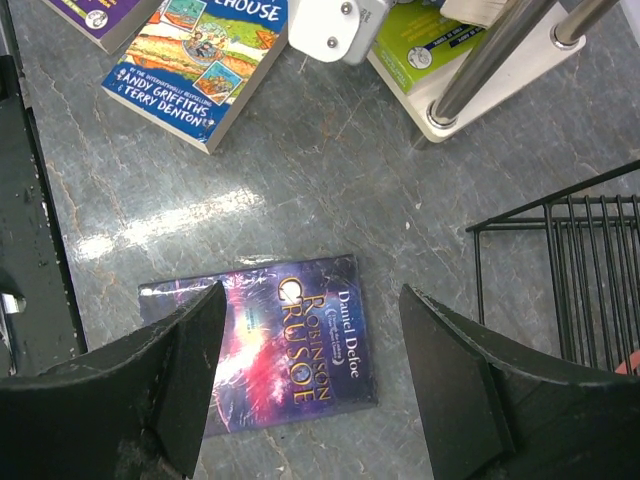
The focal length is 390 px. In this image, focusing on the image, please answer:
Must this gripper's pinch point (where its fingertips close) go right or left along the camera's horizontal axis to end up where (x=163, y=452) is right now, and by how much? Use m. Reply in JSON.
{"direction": "left", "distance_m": 0.033}

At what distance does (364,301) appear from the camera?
409 mm

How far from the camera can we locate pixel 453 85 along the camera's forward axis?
0.322 m

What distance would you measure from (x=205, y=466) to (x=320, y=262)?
22.8 cm

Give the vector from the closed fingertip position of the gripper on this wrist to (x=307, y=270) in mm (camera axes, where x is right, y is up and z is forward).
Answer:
(-9, -9, 243)

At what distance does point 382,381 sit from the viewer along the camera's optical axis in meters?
0.399

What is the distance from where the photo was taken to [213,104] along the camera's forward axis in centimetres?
40.2

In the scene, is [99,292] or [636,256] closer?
[99,292]

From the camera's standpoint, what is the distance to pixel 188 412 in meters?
0.105

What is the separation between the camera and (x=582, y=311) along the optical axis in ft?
1.374

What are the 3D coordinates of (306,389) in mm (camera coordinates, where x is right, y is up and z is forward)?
(-11, -143, 375)

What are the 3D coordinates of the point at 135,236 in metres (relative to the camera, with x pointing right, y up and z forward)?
(-0.190, 0.005, 0.405)

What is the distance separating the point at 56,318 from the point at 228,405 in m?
0.195

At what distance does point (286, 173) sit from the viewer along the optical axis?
0.425 metres

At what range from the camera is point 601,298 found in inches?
16.59

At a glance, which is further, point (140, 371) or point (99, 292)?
point (99, 292)

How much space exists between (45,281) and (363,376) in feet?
1.094

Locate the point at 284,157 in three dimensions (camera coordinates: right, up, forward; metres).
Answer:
(-0.037, 0.091, 0.427)

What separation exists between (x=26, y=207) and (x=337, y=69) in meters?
0.366

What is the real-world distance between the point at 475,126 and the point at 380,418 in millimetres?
336

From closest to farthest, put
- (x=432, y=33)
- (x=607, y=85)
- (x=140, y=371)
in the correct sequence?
(x=140, y=371) < (x=432, y=33) < (x=607, y=85)

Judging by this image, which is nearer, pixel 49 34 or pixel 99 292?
pixel 99 292

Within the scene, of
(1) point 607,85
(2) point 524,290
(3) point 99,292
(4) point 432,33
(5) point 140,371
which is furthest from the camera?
(1) point 607,85

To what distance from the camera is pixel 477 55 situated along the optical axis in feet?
0.918

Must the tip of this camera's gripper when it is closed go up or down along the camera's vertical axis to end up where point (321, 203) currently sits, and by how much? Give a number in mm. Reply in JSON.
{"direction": "up", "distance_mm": 61}

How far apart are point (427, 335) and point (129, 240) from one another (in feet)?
1.215

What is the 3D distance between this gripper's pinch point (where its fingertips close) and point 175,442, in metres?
0.069
